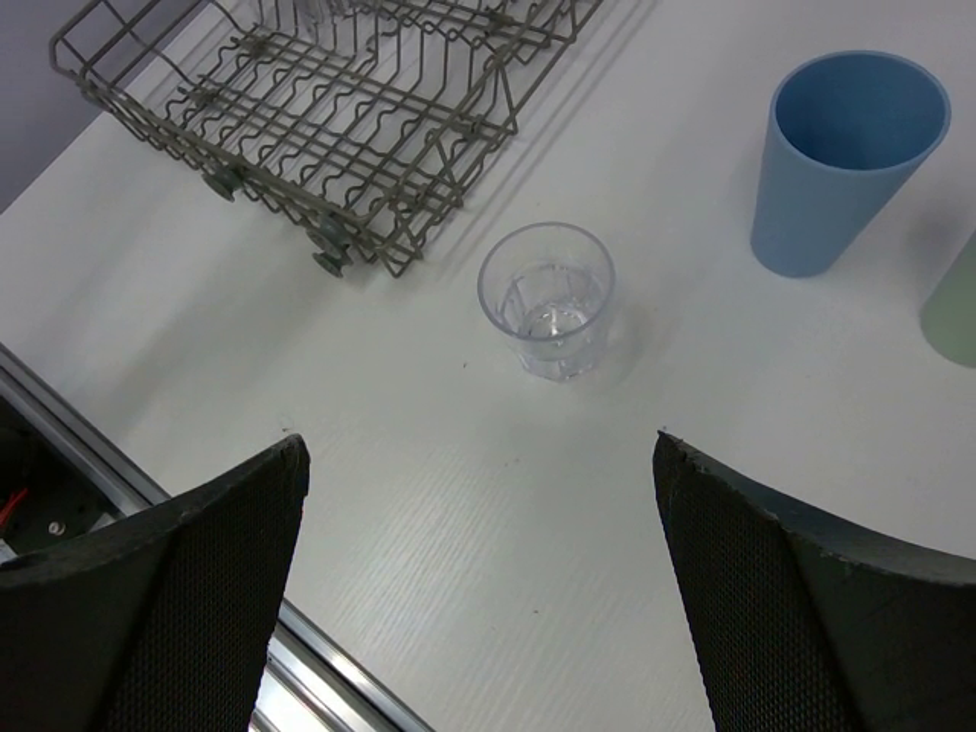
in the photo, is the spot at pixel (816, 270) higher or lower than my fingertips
Higher
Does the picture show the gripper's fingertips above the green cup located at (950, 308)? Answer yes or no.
No
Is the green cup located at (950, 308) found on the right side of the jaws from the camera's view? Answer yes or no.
Yes
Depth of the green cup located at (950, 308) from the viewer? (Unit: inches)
13.8 inches
